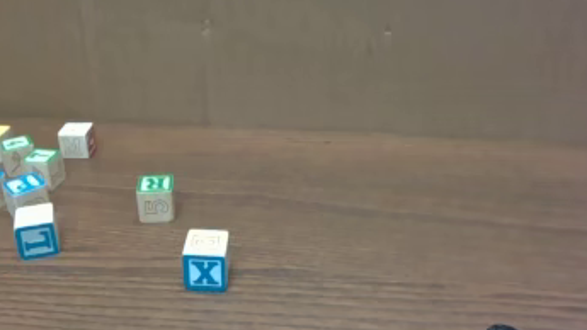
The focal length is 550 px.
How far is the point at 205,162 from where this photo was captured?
56.2 cm

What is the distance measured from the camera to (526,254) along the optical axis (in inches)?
17.33

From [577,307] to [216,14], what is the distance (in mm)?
417

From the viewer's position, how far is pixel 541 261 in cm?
43.2

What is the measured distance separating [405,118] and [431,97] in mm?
34

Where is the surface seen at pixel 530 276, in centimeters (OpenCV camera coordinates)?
(16.3, 7.8, 41.7)

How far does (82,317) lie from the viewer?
1.165 ft

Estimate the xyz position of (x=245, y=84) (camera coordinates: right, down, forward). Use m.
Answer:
(-0.055, -0.091, 0.622)

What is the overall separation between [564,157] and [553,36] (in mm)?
118

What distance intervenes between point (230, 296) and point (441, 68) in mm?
345

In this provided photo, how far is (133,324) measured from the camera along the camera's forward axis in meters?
0.35

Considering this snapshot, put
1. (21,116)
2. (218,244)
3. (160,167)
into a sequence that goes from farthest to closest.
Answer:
(21,116) > (160,167) > (218,244)

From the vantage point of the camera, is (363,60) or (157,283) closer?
(157,283)

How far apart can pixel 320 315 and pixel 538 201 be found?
0.806ft

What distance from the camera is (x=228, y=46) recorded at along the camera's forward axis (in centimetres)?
60.4

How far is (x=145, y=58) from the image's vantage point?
620 mm

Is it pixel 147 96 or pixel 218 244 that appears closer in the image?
pixel 218 244

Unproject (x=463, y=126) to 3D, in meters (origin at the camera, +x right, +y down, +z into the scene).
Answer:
(0.178, -0.041, 0.621)

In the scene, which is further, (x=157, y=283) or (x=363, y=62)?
(x=363, y=62)

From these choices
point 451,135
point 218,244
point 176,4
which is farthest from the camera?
point 451,135

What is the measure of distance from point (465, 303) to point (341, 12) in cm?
31.7

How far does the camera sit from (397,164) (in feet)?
1.86

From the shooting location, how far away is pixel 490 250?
44.3cm
